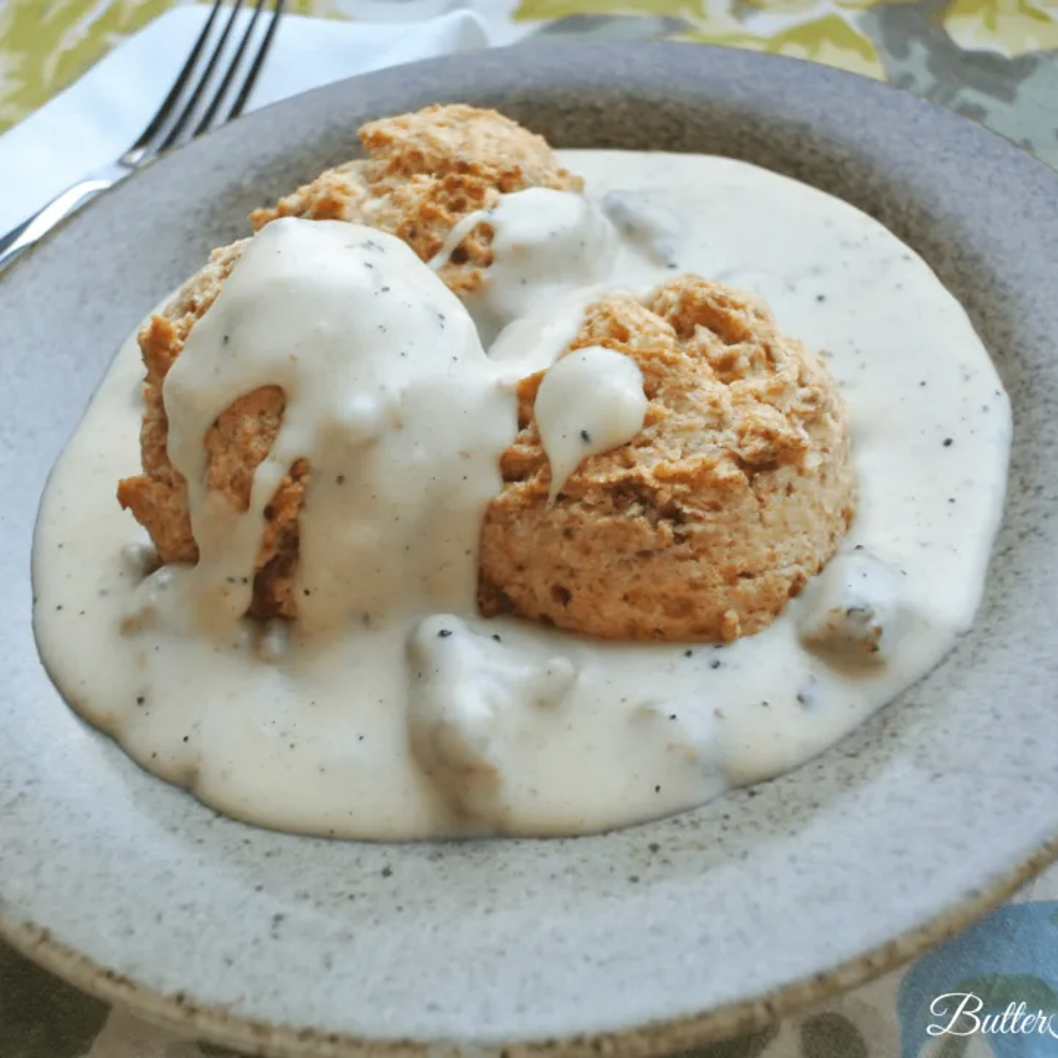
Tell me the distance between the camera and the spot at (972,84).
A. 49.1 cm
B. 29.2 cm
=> A
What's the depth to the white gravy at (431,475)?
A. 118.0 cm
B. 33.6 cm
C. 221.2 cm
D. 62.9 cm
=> B
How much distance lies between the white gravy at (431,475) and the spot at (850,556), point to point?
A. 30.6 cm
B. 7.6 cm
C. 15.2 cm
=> B
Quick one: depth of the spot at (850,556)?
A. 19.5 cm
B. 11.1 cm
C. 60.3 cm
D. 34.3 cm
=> D
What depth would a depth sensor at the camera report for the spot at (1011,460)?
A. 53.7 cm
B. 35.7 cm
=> B
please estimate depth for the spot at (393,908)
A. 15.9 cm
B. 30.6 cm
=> B
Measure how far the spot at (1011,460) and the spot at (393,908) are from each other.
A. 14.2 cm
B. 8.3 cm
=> A
